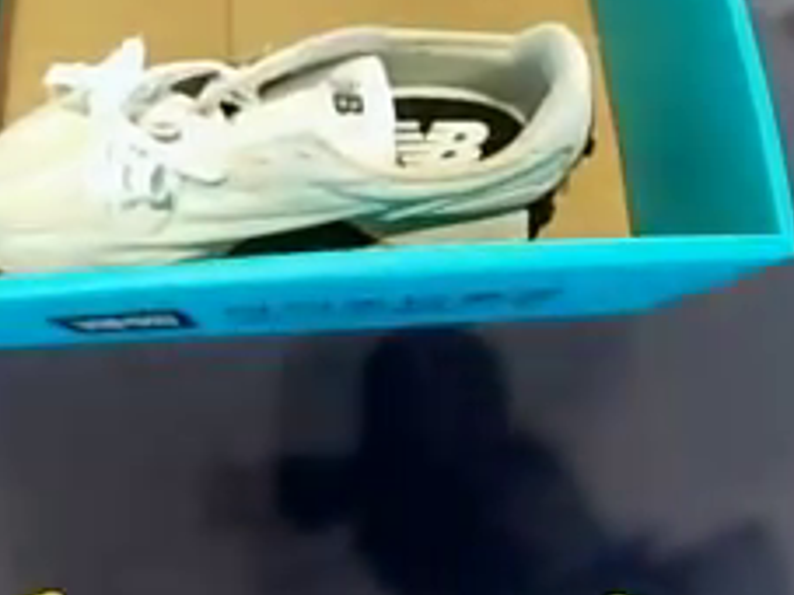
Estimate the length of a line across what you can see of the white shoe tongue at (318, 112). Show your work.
Physical size ≈ 5.8 cm
Edge pixels: (243, 112), (393, 112)
Size in the image = 393 - 243 = 150 px
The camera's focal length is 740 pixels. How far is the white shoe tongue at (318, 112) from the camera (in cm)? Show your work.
Depth = focal length · physical size / size in the image = 740 · 5.8 / 150 = 28.6 cm
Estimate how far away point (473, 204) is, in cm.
30.2
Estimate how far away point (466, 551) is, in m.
0.360
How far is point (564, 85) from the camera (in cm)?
26.1
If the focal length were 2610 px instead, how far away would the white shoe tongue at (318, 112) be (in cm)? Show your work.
Depth = focal length · physical size / size in the image = 2610 · 5.8 / 150 = 100.9 cm
